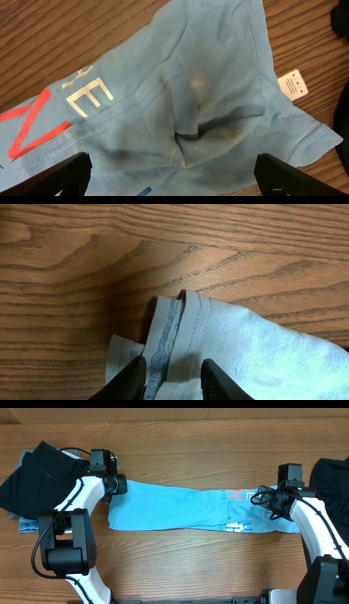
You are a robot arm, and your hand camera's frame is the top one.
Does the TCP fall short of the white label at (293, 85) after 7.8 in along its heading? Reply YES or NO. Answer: NO
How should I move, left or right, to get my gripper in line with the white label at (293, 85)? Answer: Right for the white label at (293, 85).
